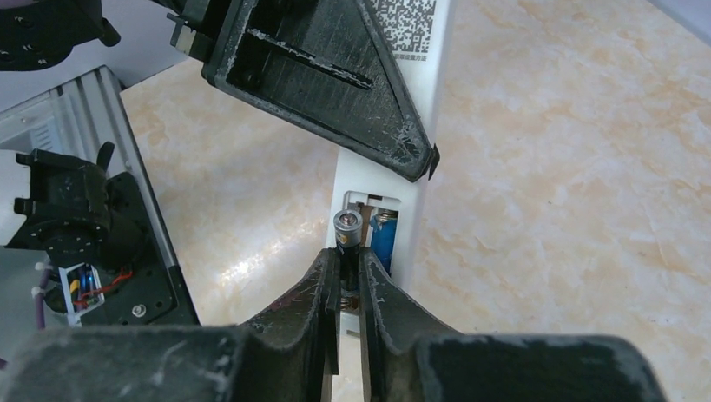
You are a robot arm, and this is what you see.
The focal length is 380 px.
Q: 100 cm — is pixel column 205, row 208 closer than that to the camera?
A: yes
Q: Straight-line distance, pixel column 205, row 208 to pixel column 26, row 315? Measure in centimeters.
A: approximately 22.8 cm
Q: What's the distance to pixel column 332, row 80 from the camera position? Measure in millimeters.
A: approximately 139 mm
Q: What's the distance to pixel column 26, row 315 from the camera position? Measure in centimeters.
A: approximately 42.3 cm
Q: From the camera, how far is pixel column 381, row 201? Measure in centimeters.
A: approximately 14.8 cm
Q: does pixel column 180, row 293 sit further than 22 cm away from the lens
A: yes
